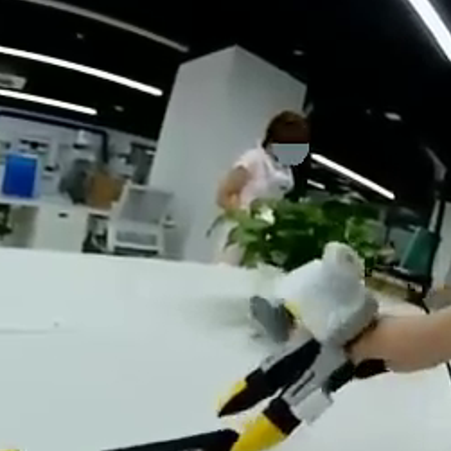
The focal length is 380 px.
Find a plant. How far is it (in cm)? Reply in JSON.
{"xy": [282, 236], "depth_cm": 81.0}
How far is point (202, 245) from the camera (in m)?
2.912
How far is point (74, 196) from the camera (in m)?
3.008
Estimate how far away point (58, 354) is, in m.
0.475
